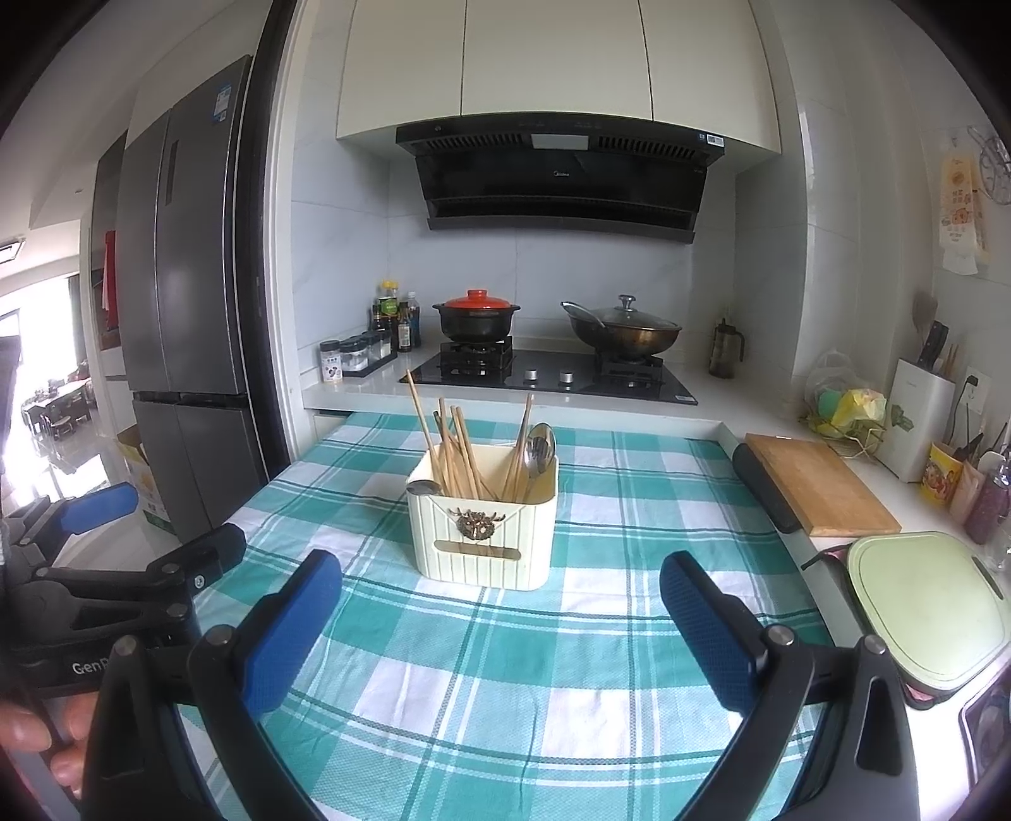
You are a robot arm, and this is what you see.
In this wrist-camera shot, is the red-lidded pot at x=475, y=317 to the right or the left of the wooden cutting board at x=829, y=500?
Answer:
Left.
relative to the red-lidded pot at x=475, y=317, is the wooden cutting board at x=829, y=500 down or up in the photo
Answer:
Down.
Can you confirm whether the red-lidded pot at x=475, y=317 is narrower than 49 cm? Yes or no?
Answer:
Yes.
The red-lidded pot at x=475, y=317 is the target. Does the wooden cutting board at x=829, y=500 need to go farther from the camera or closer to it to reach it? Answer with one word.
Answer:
Farther.
